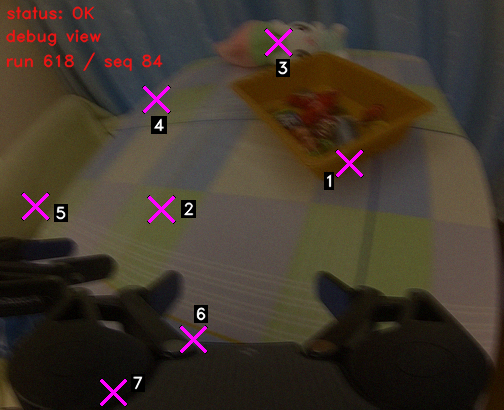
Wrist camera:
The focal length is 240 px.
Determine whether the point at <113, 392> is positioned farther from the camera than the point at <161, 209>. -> No
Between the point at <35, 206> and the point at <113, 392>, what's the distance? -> Looks like 1.45 m.
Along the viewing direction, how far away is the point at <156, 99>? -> Close to 0.66 m.
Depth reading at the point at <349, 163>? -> 0.29 m, roughly.
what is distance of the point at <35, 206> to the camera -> Maybe 0.94 m.
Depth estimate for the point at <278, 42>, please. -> It's roughly 0.51 m from the lens.
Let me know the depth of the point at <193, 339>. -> Close to 0.22 m.
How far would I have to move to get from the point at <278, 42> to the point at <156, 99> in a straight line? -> 0.39 m
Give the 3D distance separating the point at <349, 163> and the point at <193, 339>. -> They're about 0.27 m apart.
